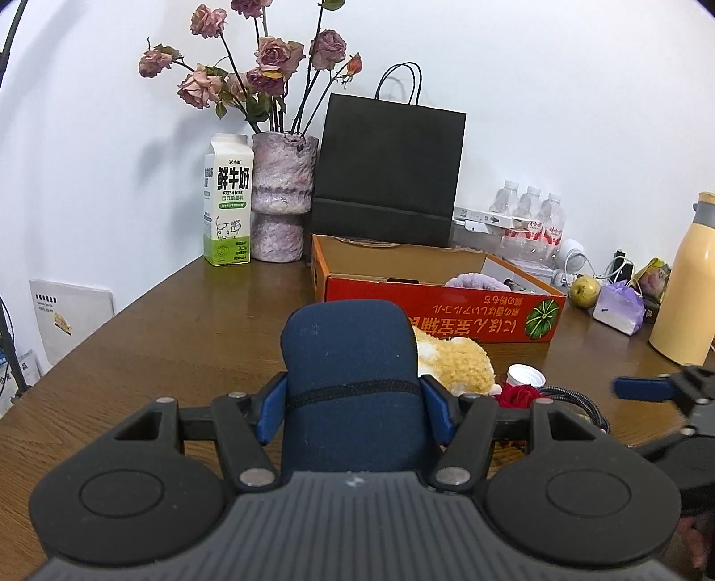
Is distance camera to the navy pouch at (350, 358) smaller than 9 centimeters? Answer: No
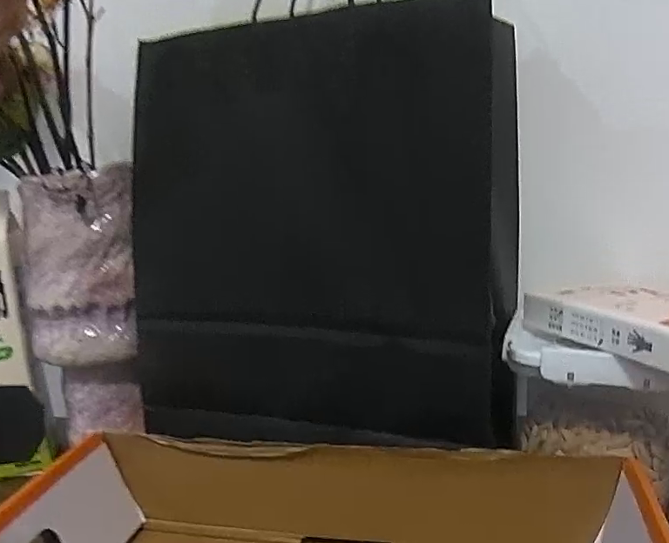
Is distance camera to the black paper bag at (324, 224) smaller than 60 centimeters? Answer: Yes
